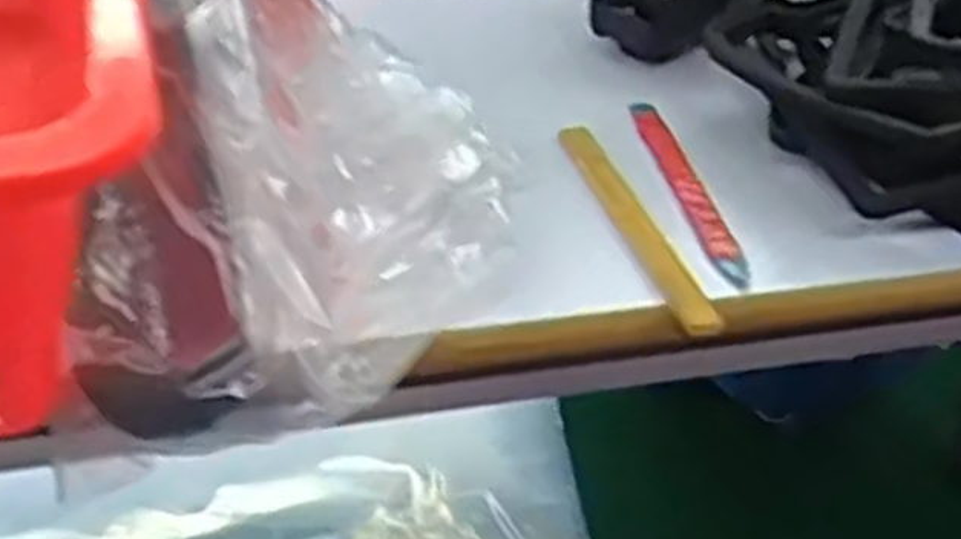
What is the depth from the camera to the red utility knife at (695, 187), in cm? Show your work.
Opposite edges: (637, 103), (745, 289)
True size parallel to the image plane ≈ 9.4 cm
Size in the image = √((745 − 637)² + (289 − 103)²) = 215 px
Focal length ≈ 1210 px
Distance = focal length × true size / size in the image = 1210 × 9.4 / 215 = 52.9 cm
